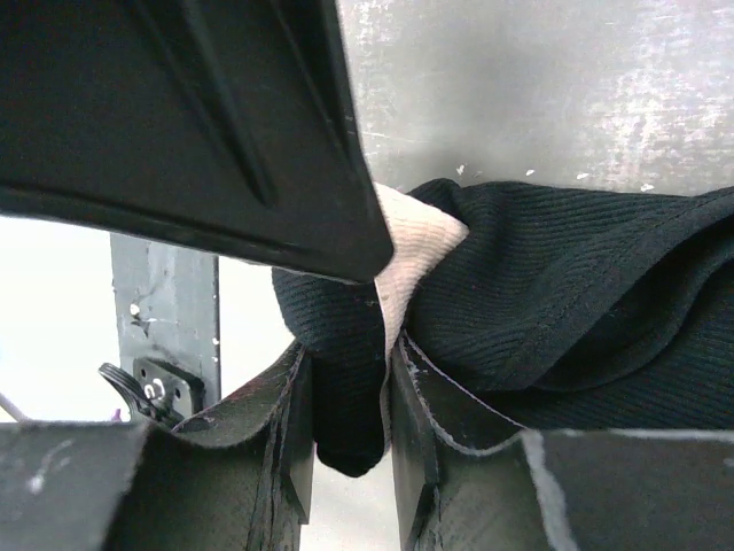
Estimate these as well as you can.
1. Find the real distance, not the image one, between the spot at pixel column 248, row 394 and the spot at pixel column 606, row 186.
about 10.3 cm
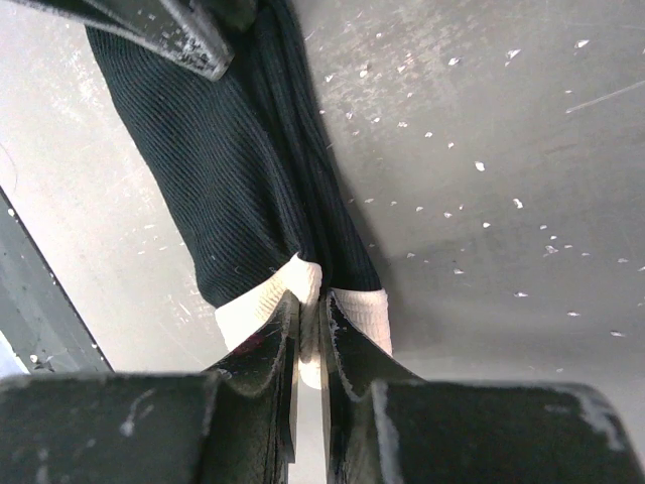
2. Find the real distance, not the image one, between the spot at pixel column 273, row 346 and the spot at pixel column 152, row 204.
about 12.9 cm
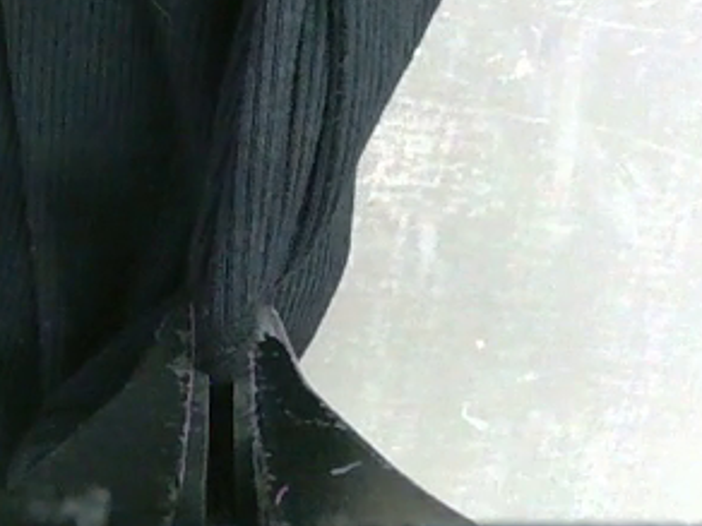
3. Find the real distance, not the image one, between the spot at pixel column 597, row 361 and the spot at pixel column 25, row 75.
about 13.0 cm
